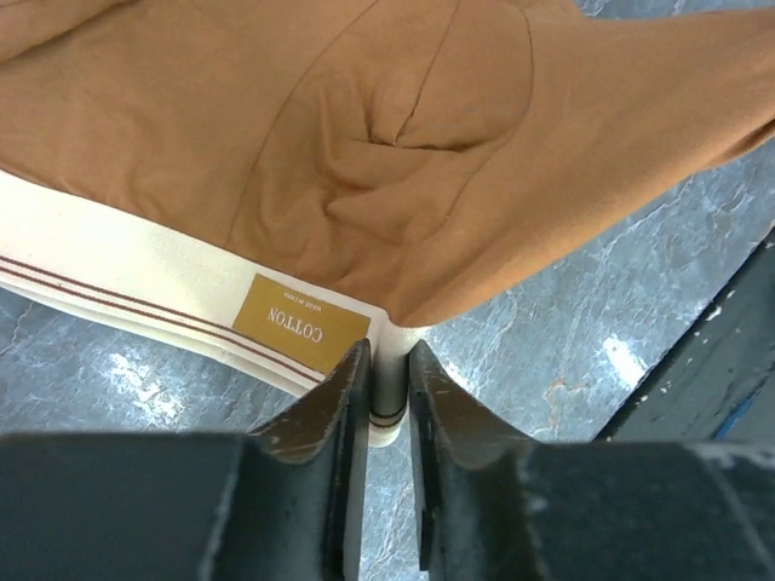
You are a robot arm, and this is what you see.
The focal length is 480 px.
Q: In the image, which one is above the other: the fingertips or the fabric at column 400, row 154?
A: the fabric at column 400, row 154
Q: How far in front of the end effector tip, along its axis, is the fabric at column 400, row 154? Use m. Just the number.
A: 0.079
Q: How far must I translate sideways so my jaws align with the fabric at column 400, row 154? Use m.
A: right by 0.004
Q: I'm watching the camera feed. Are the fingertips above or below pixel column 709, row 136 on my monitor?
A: below
